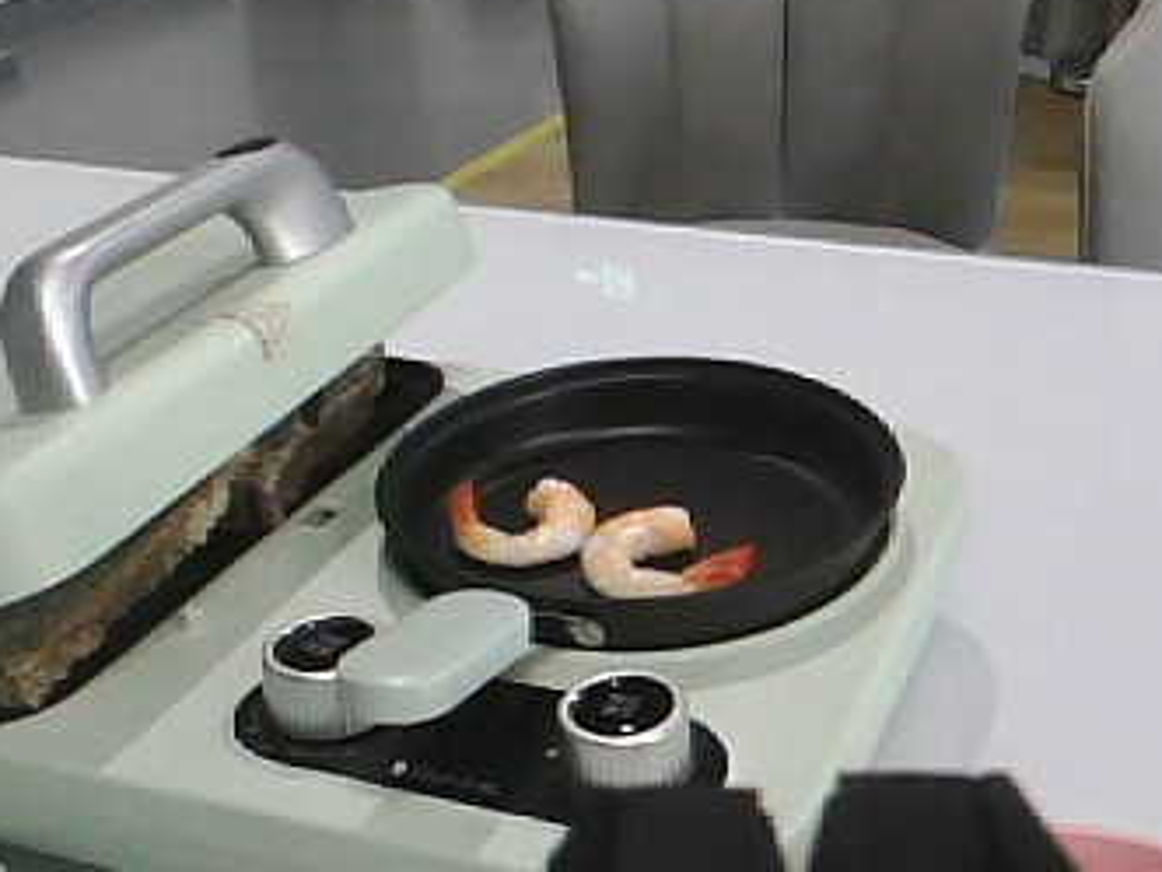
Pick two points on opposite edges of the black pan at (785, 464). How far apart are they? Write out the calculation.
Actual span ≈ 15.8 cm
Edges: (379, 502), (894, 502)
Span in the image = 894 − 379 = 515 px
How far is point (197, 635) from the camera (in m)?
0.492
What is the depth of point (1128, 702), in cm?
55.8
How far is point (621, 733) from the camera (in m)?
0.415
